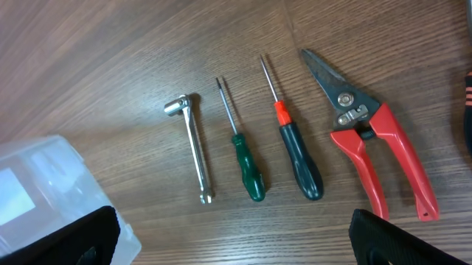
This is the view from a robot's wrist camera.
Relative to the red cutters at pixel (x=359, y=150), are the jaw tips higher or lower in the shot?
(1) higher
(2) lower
2
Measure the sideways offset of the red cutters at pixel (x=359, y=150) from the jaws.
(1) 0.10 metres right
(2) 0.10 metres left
1
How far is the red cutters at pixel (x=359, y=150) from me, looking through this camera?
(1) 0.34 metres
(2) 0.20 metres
2
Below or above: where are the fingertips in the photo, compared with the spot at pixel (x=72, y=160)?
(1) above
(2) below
2
